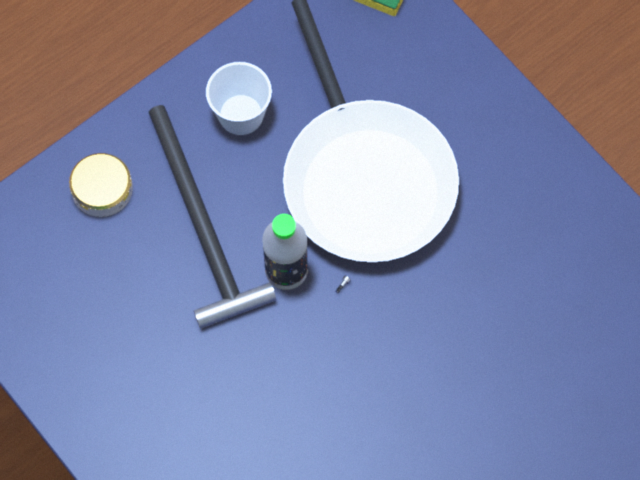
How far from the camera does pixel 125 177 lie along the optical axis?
2.624 meters

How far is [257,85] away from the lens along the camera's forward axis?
8.752 ft

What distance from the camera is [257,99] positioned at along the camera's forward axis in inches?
106.02

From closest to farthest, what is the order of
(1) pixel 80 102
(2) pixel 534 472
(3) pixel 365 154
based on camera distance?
(2) pixel 534 472 → (3) pixel 365 154 → (1) pixel 80 102

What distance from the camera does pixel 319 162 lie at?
2.666 metres

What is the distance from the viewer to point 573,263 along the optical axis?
2.614 metres

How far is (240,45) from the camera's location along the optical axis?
2.737m

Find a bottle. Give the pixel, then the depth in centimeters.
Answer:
(285, 252), 248.5 centimeters

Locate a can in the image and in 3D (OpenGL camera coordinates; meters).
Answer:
(101, 184), at (-0.300, 0.076, -2.620)

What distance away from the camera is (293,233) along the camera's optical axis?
2.462 m

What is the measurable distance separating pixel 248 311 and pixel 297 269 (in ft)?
0.331

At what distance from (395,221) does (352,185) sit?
0.080m

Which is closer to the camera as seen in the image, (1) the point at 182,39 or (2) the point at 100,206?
(2) the point at 100,206

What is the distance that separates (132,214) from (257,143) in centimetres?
20.3

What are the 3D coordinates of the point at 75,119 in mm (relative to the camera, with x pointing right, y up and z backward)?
(-431, 213, -3362)

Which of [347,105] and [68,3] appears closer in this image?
[347,105]

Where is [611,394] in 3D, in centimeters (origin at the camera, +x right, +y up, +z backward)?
(38.9, -20.6, -254.7)

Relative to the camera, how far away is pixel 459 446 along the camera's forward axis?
252.1cm

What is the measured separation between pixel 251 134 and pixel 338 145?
0.407 ft
